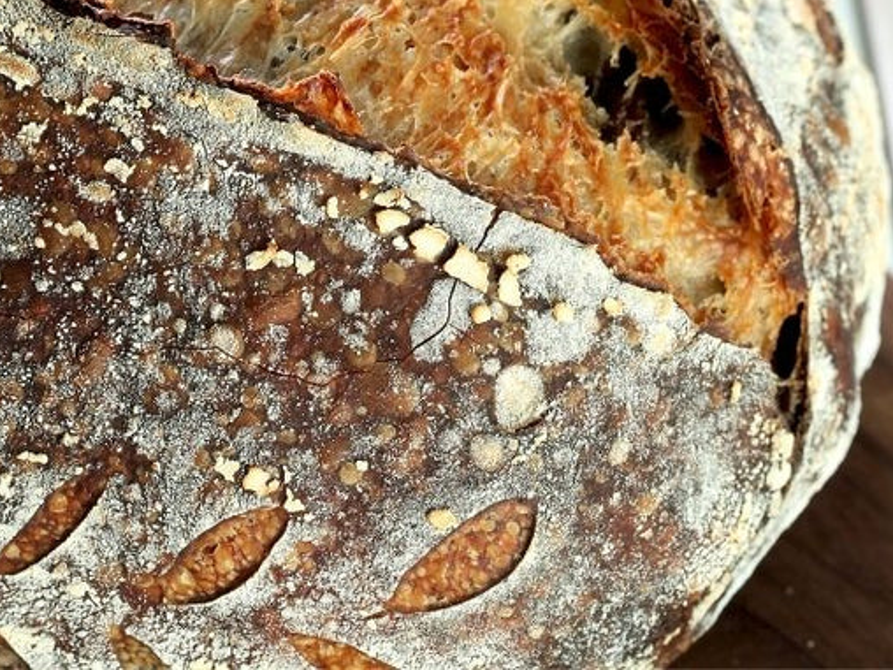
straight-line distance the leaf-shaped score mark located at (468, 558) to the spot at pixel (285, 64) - 6.9 centimetres.
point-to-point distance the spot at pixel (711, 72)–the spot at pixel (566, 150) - 2.3 centimetres.
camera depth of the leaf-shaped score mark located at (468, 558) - 39.9 centimetres.
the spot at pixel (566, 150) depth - 40.0 centimetres.
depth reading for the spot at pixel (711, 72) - 40.4 centimetres.
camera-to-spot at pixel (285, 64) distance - 40.2 centimetres.
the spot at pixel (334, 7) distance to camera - 40.5 centimetres.
